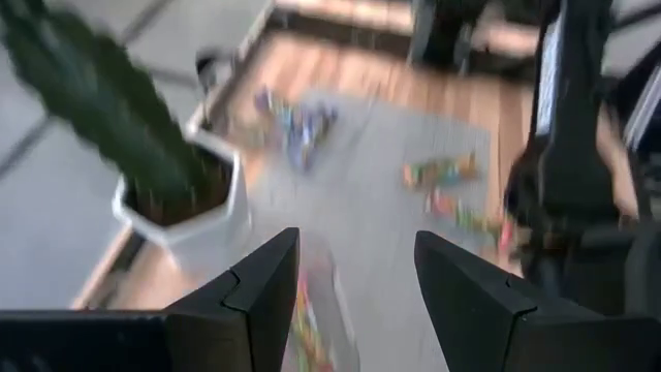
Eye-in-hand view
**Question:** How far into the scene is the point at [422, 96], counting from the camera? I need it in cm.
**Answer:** The camera is 67.5 cm from the point at [422, 96].

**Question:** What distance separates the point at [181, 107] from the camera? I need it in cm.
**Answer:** 189.5 cm.

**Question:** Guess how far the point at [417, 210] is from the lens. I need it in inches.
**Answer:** About 21.2 in.

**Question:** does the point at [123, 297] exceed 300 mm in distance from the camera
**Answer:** Yep.

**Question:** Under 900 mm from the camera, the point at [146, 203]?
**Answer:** Yep.

